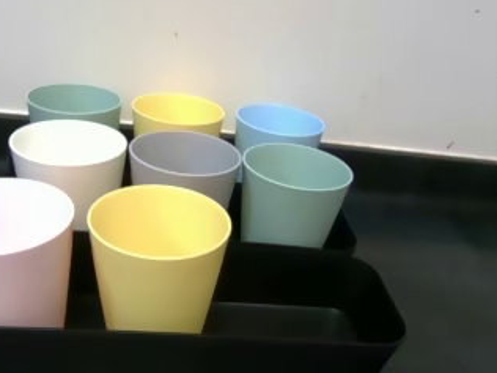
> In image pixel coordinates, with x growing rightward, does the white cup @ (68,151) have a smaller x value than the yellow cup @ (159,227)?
yes
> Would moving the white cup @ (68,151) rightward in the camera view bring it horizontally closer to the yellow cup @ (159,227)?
yes
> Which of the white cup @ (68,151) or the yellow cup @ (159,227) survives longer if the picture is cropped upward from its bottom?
the white cup
